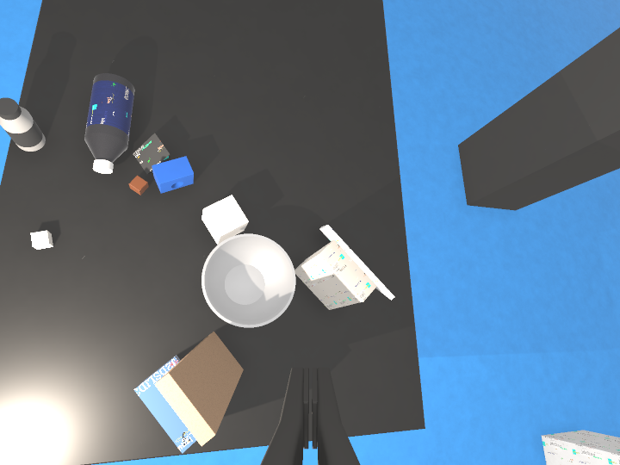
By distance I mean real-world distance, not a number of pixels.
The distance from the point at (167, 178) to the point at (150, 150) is 7.8 centimeters.
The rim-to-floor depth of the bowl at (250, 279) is 5.9 centimeters.
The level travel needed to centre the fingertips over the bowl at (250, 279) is 13.6 centimeters.
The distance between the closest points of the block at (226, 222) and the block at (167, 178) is 6.9 centimeters.
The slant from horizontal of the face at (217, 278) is 48°.
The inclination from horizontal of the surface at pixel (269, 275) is 45°.
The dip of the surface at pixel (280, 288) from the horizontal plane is 54°.
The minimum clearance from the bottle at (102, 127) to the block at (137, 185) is 3.2 centimeters.
